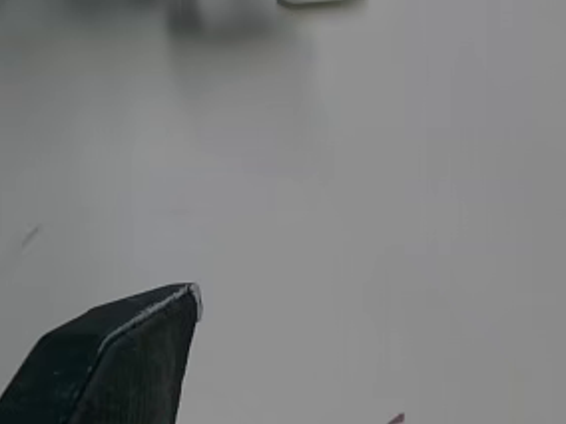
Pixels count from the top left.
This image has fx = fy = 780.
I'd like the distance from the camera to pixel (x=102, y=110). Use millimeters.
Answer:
Pixel (x=102, y=110) sits about 341 mm away.
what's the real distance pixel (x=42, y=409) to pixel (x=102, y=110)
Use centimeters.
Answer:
Somewhere around 28.2 cm.
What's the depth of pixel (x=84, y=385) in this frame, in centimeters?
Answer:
Its depth is about 7.3 cm.
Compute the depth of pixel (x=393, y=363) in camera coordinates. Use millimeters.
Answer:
Around 260 mm.
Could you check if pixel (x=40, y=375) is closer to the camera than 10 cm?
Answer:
Yes
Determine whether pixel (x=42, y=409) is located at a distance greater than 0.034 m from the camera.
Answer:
Yes
